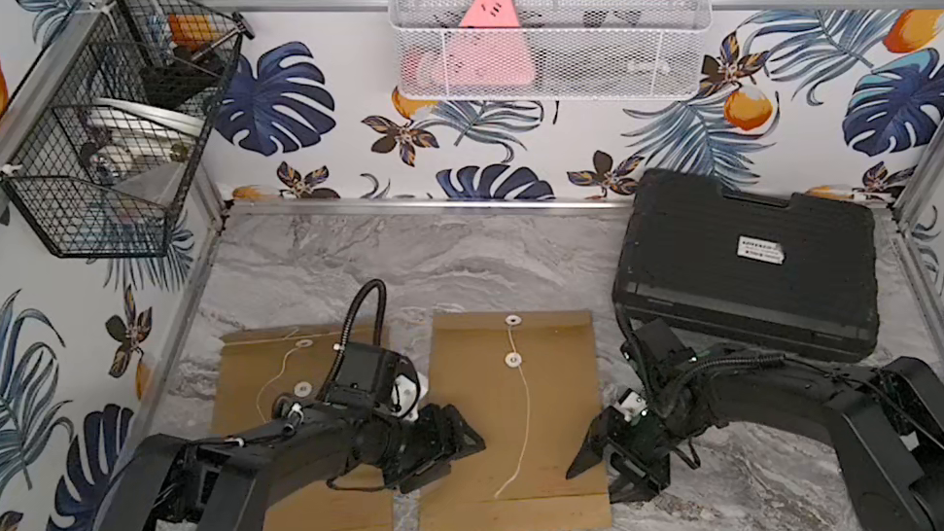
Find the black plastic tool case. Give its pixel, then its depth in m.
(801, 267), 1.071 m
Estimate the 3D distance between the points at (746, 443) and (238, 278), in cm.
80.4
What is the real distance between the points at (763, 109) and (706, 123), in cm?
8.9
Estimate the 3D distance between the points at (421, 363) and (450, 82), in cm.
39.0
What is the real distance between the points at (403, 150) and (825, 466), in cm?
79.3
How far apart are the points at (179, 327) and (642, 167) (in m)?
0.791
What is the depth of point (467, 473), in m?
0.959
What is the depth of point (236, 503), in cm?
47.8
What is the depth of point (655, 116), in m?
1.140
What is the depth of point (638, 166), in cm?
122.5
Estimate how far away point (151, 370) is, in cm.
108.3
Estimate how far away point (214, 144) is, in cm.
118.5
